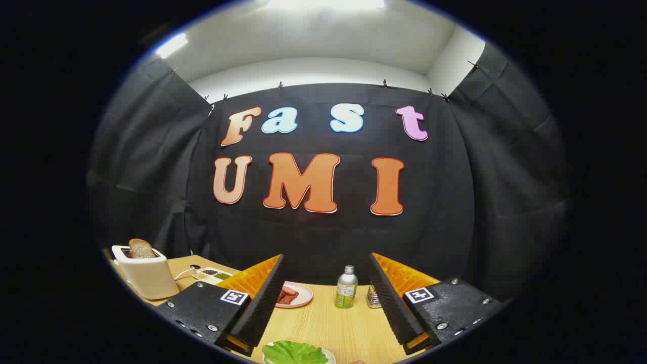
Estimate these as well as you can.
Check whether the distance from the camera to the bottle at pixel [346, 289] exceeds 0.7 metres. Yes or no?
no
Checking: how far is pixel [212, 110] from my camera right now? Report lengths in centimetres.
103.4
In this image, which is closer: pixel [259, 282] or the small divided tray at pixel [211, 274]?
pixel [259, 282]
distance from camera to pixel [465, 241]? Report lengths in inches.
25.3
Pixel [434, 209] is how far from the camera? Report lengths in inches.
28.8
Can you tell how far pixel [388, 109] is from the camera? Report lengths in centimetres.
87.8
